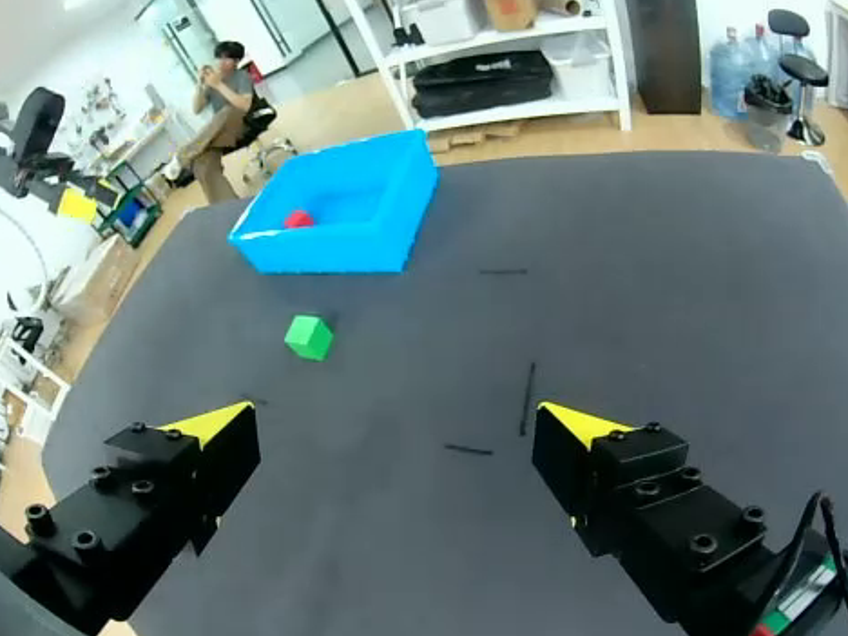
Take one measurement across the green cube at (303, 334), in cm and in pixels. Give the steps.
Physical size ≈ 4.4 cm
Opposite edges: (289, 327), (330, 347)
Size in pixels = √((330 - 289)² + (347 - 327)²) = 46 px
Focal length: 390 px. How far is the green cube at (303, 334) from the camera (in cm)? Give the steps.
Depth = focal length × physical size / size in pixels = 390 × 4.4 / 46 = 37.3 cm
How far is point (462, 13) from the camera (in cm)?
129.9
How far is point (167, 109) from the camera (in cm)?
340.4
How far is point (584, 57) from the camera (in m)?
1.355
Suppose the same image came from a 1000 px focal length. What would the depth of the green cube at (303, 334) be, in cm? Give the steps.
Depth = focal length × physical size / size in pixels = 1000 × 4.4 / 46 = 95.7 cm
